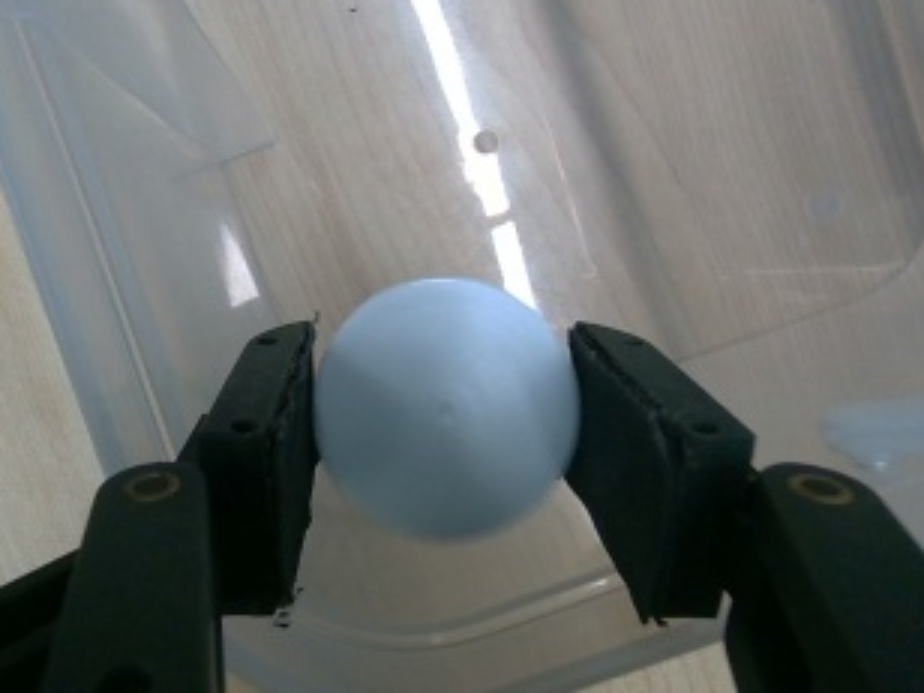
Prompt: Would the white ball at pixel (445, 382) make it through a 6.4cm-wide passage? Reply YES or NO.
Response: YES

